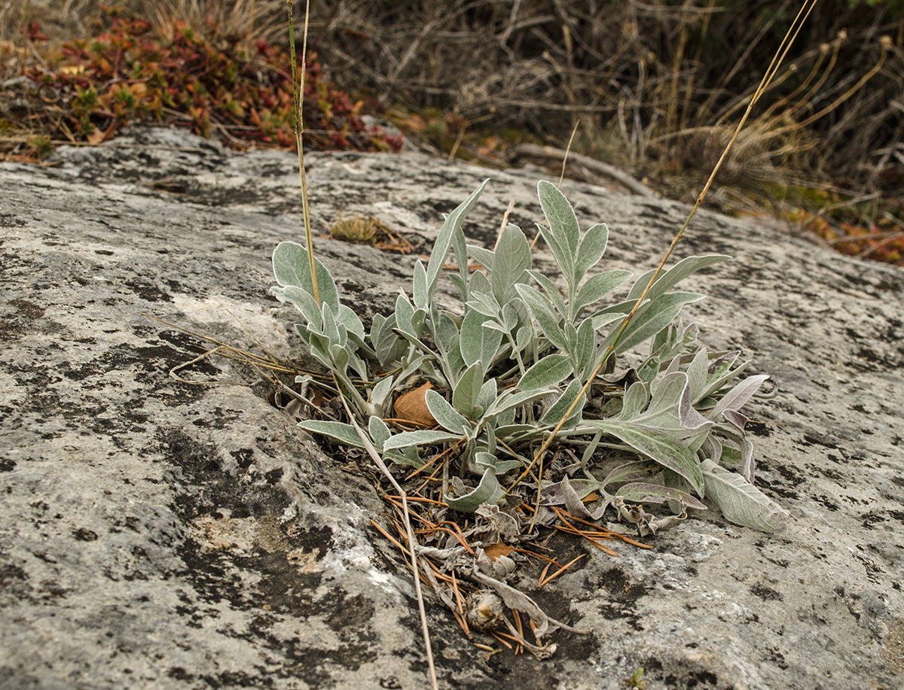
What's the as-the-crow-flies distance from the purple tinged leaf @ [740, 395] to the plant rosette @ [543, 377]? The real-world distance between the purple tinged leaf @ [740, 395] and the plant rosette @ [543, 377] is approximately 100 mm.
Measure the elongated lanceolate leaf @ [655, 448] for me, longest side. Measured along its longest side, the elongated lanceolate leaf @ [655, 448] is about 64 mm.
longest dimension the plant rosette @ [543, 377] The real-world length of the plant rosette @ [543, 377] comes to approximately 303 mm.
